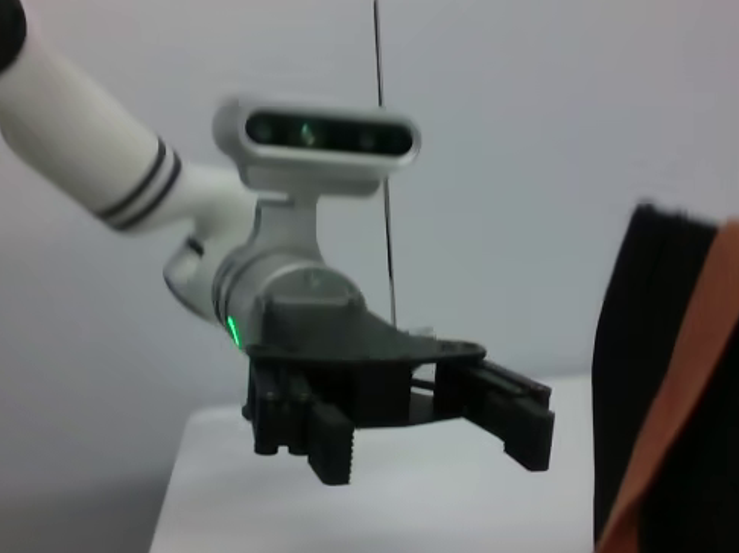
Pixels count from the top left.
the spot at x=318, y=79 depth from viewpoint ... 83 centimeters
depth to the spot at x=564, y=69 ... 85 centimeters
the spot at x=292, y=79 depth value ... 82 centimeters
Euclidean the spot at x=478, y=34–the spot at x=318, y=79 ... 15 centimeters
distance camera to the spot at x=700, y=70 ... 86 centimeters
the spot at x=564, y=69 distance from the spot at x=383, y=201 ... 21 centimeters
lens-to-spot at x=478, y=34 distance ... 83 centimeters
